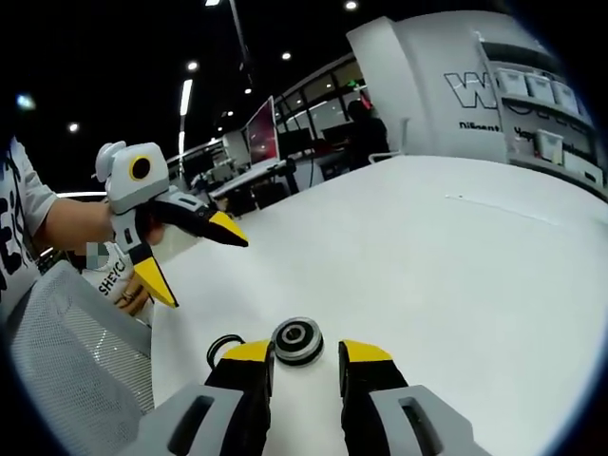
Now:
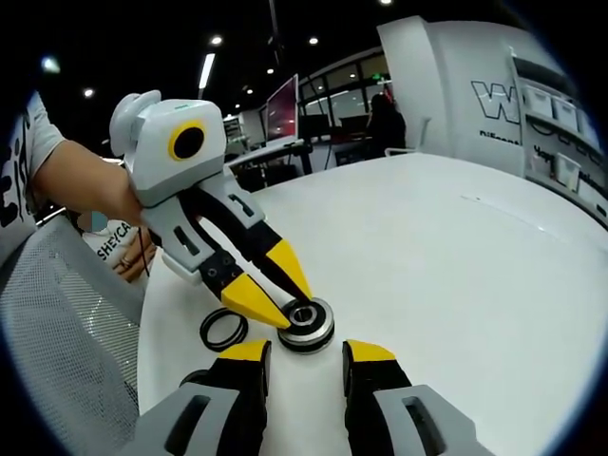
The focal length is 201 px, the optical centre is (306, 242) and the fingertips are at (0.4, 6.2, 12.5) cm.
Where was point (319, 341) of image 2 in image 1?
[310, 355]
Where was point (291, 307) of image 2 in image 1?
[282, 328]
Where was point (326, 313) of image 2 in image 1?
[313, 330]
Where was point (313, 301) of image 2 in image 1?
[302, 321]
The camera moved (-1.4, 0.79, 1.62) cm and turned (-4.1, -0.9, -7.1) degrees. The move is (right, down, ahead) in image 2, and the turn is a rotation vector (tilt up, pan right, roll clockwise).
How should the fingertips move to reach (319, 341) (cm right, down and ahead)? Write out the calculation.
In image 1: (310, 355)
Lens distortion: too large to triangulate
Estimated depth ≈ 12.3 cm
Right of the camera ≈ 0.9 cm
Down from the camera ≈ 6.6 cm
Offset = (right, down, depth) − fingertips = (0.9, 6.6, 12.3) − (0.4, 6.2, 12.5) = (0.5, 0.4, -0.2) cm
Between the fingers? yes
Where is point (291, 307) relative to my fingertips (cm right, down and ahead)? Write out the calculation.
In image 1: (282, 328)
Lens distortion: too large to triangulate
Estimated depth ≈ 14.3 cm
Right of the camera ≈ -1.1 cm
Down from the camera ≈ 4.8 cm
Offset = (right, down, depth) − fingertips = (-1.1, 4.8, 14.3) − (0.4, 6.2, 12.5) = (-1.5, -1.4, 1.8) cm
Between the fingers? no
